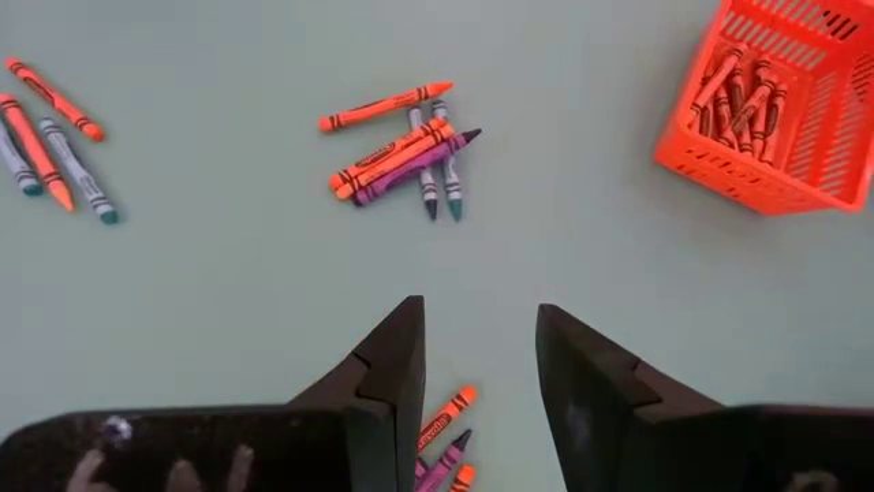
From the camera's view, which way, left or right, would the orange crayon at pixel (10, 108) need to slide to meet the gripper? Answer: Right
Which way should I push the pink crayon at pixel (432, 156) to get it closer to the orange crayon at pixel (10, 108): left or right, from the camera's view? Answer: Left
